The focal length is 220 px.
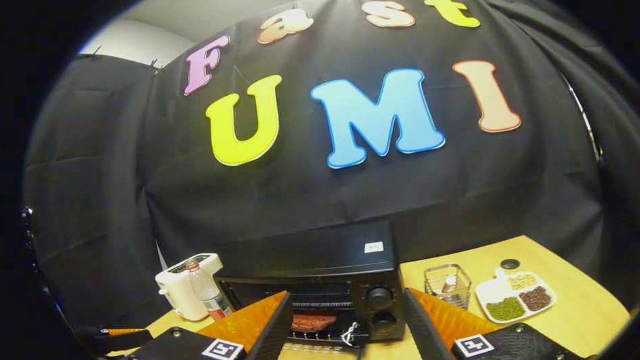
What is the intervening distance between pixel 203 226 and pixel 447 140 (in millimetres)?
933

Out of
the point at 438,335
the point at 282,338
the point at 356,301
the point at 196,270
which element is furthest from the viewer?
the point at 196,270

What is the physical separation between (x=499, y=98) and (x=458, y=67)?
0.571 ft

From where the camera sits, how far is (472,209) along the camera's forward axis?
523mm

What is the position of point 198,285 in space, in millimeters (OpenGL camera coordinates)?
(-265, -239, -358)

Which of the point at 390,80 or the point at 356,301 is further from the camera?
the point at 390,80

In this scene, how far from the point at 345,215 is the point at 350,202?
0.160 feet

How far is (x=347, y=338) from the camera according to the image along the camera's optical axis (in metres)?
0.25

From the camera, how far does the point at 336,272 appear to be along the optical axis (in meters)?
0.27

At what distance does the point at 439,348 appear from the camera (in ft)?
0.18

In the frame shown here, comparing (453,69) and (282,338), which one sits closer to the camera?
(282,338)

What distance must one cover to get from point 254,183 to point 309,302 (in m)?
0.47

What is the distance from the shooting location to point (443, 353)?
0.05m

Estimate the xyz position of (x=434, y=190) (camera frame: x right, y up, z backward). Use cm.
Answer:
(32.3, -2.8, -55.9)

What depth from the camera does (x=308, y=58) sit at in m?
0.66

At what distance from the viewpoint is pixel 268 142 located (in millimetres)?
680

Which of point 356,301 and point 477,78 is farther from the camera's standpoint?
point 477,78

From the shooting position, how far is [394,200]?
0.59m

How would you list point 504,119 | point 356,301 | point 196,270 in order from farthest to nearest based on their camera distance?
point 504,119 > point 196,270 > point 356,301

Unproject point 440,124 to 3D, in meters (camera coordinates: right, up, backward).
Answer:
(0.341, 0.193, -0.548)

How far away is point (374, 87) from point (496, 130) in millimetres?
406

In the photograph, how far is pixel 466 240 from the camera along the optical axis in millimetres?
528

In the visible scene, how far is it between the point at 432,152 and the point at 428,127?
3.33 inches
